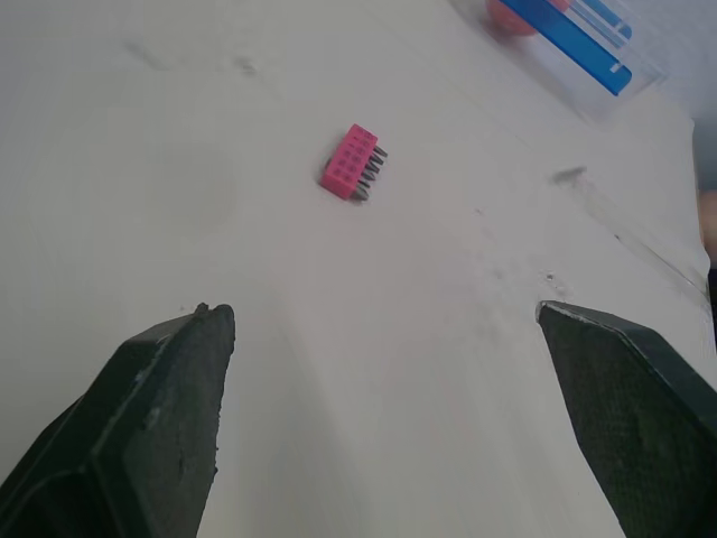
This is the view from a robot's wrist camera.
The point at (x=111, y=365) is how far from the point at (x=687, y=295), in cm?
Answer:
Just about 37.9 centimeters.
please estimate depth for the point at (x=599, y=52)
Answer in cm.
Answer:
Around 38.6 centimeters.
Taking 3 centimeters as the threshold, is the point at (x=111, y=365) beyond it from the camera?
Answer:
yes
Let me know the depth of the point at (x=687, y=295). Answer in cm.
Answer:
The camera is 32.4 centimeters from the point at (x=687, y=295).
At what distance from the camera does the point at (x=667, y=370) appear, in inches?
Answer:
Approximately 2.5 inches.
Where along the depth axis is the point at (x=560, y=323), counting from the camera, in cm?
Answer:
It's roughly 9.0 centimeters from the lens.
